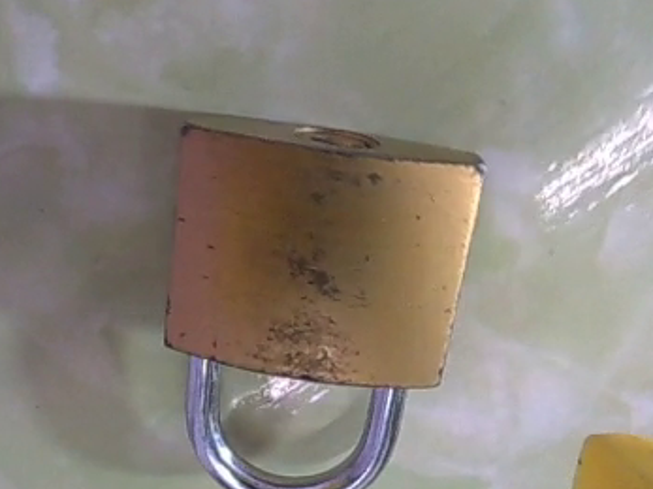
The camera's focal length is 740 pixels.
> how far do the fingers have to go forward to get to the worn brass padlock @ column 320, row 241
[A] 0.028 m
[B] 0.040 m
A
